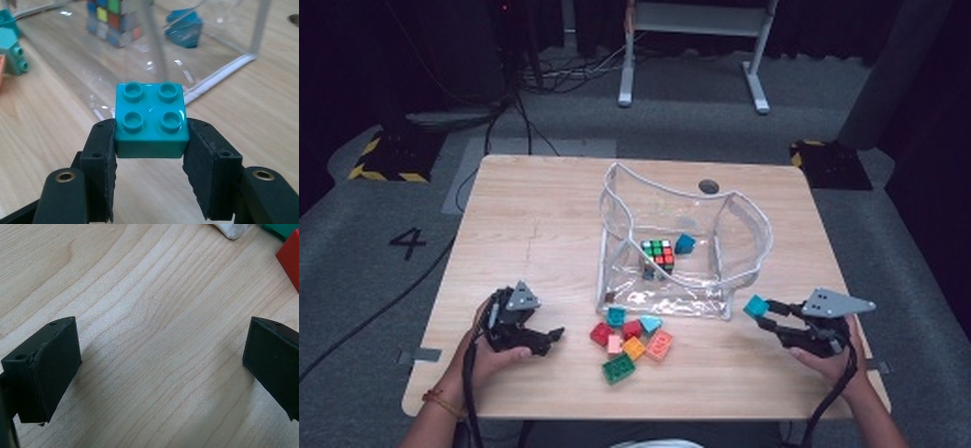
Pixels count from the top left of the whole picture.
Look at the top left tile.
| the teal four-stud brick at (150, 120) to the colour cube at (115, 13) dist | 18.8 cm. |
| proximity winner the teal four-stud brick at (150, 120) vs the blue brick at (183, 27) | The teal four-stud brick. |
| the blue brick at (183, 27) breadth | 4.2 cm. |
